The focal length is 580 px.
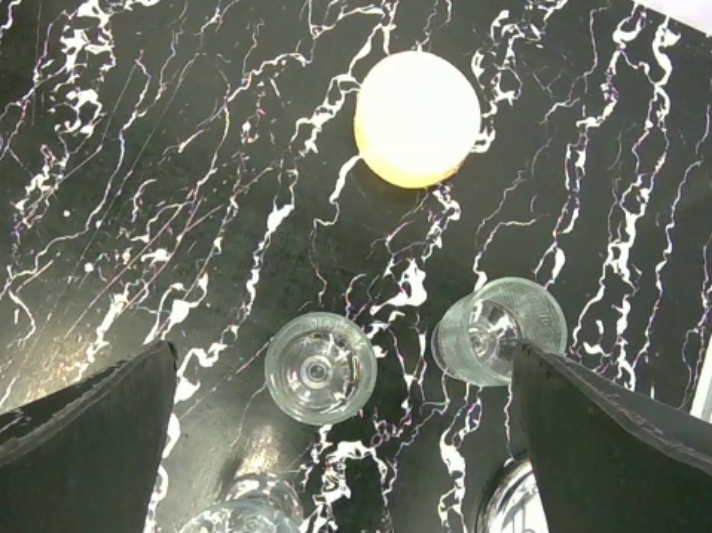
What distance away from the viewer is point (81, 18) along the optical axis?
1.660 ft

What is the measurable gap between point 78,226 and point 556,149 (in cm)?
41.7

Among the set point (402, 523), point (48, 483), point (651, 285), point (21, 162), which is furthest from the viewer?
point (651, 285)

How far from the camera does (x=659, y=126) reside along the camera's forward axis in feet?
1.791

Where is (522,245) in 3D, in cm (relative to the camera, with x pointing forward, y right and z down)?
(50.5, 14.4, -1.8)

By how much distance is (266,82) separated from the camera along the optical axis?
512mm

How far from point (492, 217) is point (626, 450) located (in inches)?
16.99

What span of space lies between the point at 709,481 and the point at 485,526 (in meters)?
0.426

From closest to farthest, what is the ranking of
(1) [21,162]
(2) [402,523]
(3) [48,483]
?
(3) [48,483]
(2) [402,523]
(1) [21,162]

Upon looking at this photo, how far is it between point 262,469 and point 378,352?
128 millimetres

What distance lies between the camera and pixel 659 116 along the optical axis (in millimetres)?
548

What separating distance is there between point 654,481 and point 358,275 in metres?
0.405

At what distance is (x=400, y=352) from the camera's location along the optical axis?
1.552 ft

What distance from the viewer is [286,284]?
18.70 inches

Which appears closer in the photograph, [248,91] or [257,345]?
[257,345]

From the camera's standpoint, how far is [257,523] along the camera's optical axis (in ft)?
0.917

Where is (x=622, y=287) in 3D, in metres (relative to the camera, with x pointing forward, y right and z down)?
(0.506, 0.232, 0.018)

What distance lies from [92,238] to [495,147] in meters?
0.351

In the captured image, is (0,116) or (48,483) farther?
(0,116)

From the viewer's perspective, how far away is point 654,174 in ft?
1.753

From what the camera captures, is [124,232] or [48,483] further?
[124,232]

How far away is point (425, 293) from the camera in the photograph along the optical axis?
486mm

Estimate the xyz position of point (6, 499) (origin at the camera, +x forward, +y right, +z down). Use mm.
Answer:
(74, -46, 31)
